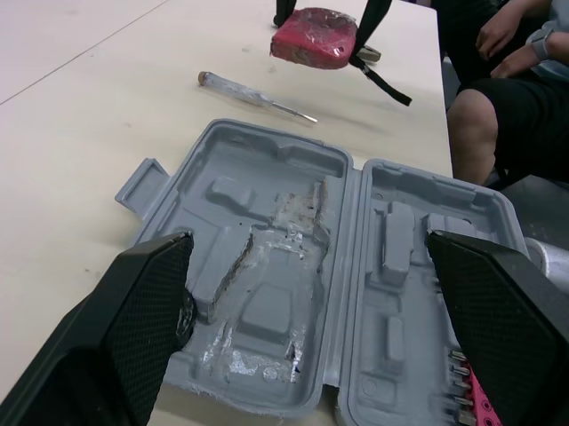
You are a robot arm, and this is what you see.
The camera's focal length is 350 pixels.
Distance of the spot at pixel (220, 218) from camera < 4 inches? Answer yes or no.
No
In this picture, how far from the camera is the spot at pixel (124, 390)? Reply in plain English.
Roughly 2.4 inches.
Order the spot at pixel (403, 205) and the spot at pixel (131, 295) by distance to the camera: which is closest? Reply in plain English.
The nearer one is the spot at pixel (131, 295).
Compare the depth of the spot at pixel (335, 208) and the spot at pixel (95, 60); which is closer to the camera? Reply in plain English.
Looks like the spot at pixel (335, 208).
